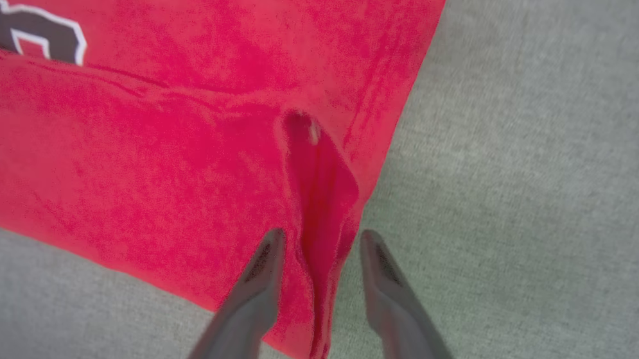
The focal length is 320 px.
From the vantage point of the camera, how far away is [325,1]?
0.122m

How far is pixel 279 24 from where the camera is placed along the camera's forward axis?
0.401ft

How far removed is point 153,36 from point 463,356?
183 mm

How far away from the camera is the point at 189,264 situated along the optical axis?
12.7 cm

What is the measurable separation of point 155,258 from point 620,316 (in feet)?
0.640

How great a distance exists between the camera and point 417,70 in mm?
126

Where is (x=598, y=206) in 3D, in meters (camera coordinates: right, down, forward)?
(0.116, 0.011, 0.129)

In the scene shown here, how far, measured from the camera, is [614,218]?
0.423ft

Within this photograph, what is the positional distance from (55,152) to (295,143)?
10.2 centimetres

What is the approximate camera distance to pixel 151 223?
0.419 ft

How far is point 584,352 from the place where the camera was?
5.05 inches

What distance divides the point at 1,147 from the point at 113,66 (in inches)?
2.45

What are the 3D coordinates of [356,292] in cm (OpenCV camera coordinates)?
(1.5, 4.7, 13.2)

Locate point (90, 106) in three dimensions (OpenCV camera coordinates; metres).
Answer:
(-0.094, -0.030, 0.127)

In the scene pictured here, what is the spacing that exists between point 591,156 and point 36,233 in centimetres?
24.0

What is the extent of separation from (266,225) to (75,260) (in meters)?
0.092

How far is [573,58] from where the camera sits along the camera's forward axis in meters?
0.131

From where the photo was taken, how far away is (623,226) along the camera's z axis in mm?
129
